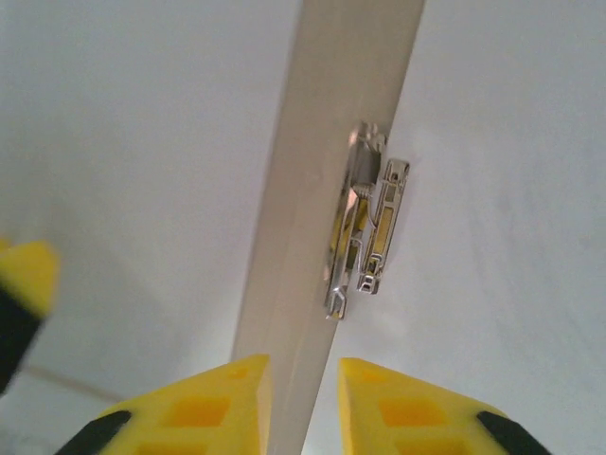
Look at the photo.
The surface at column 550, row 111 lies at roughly 17.4 cm from the camera.
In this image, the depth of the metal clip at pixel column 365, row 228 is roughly 19.7 cm.
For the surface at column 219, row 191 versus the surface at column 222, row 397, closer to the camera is the surface at column 222, row 397.
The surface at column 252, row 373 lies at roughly 8.0 cm from the camera.
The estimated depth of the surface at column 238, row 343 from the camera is 22.1 cm.
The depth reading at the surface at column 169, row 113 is 20.6 cm.
